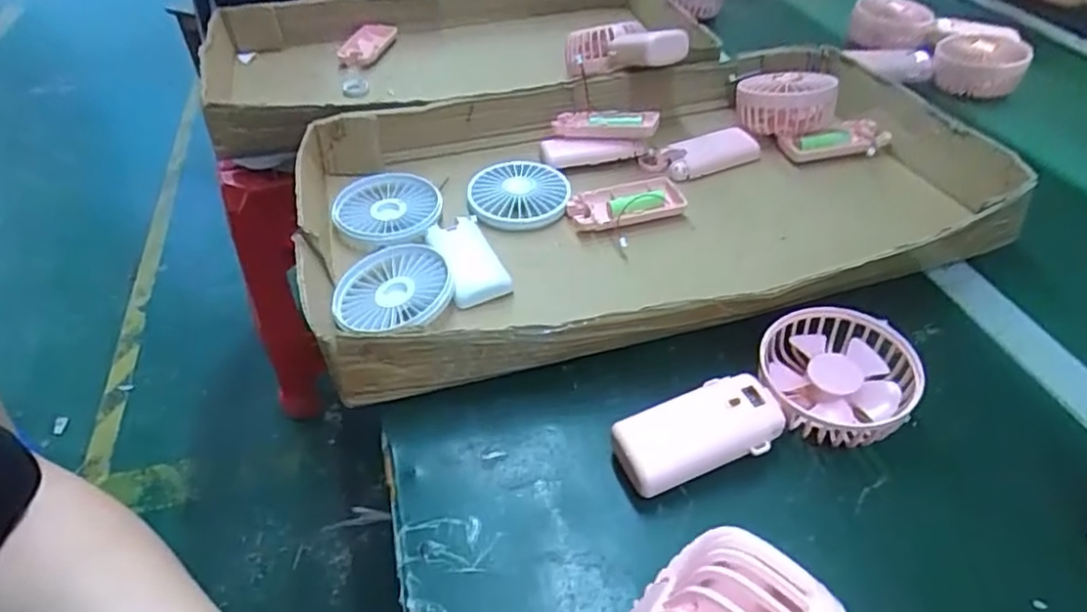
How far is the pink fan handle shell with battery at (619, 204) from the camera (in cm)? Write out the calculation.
Edges: (567, 216), (683, 193)
Physical size ≈ 9.8 cm
Size in pixels = √((683 − 567)² + (216 − 193)²) = 118 px
Focal length ≈ 650 px
Depth = focal length × physical size / size in pixels = 650 × 9.8 / 118 = 54.0 cm
